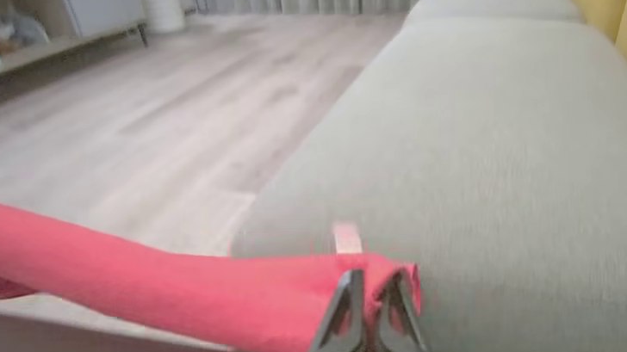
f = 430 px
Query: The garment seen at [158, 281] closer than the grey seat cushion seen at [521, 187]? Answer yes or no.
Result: yes
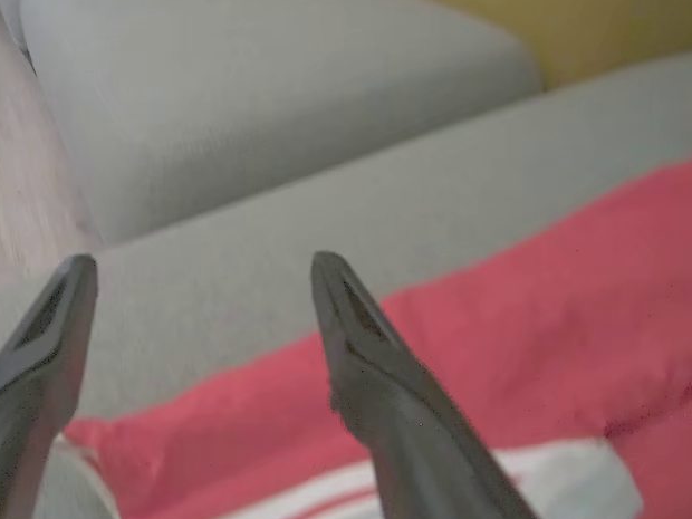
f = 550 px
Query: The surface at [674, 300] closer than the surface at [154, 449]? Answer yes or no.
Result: no
